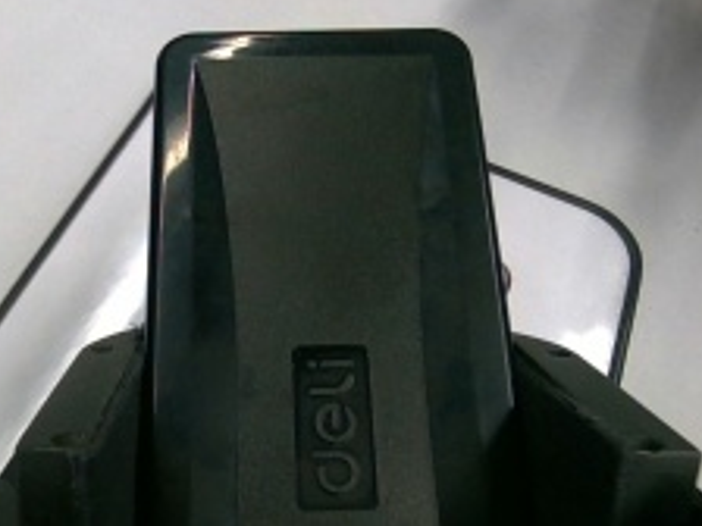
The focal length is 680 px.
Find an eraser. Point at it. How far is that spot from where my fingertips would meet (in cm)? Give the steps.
Where the fingertips would meet: pixel (321, 383), depth ≈ 11.4 cm
Eraser: pixel (327, 352), depth ≈ 8.2 cm
Forward = object depth - fingertip depth = 8.2 - 11.4 = -3.2 cm
Right of the fingertips ≈ -0.2 cm
Down from the fingertips ≈ -0.6 cm
Straight-line distance = sqrt(forward^2 + right^2 + down^2) = sqrt((-3.2)^2 + (-0.2)^2 + (-0.6)^2) = 3.3 cm
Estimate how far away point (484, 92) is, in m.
0.239
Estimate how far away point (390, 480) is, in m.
0.078
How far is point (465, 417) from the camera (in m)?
0.081
